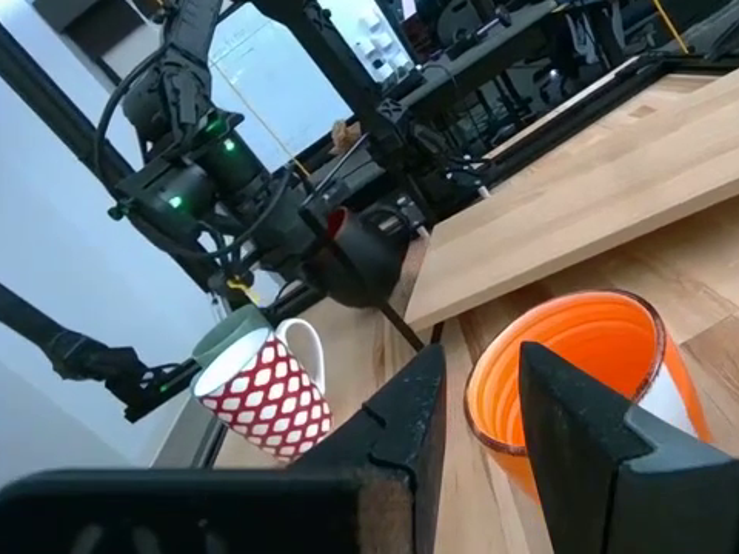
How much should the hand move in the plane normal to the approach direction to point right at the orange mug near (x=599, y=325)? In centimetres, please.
Right 6.4 cm; down 4.6 cm.

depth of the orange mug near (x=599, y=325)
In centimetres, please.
23.0 cm.

